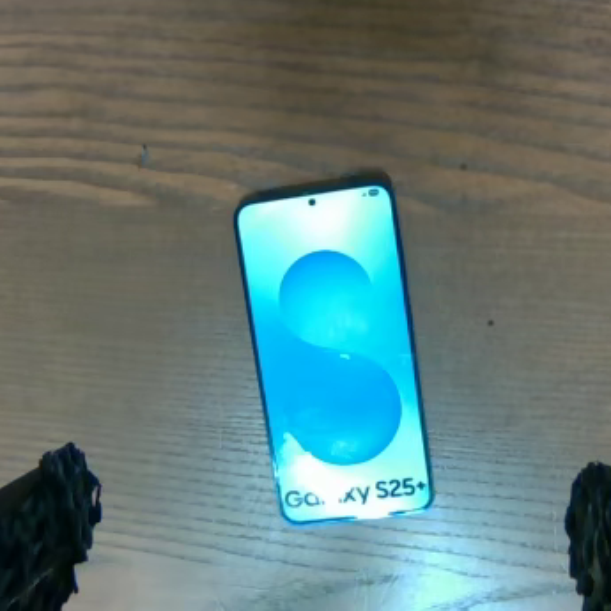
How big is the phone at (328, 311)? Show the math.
True span: about 16.0 cm
Edges: (311, 185), (358, 518)
Span in the image = sqrt((358 - 311)^2 + (518 - 185)^2) = 336 px
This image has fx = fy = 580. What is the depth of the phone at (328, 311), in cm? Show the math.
Distance = focal length * true span / span in the image = 580 * 16.0 / 336 = 27.6 cm
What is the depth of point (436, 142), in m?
0.268
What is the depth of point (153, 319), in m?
0.281
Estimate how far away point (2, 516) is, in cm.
7.5
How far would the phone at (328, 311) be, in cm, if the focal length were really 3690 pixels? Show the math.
Distance = focal length * true span / span in the image = 3690 * 16.0 / 336 = 175.7 cm
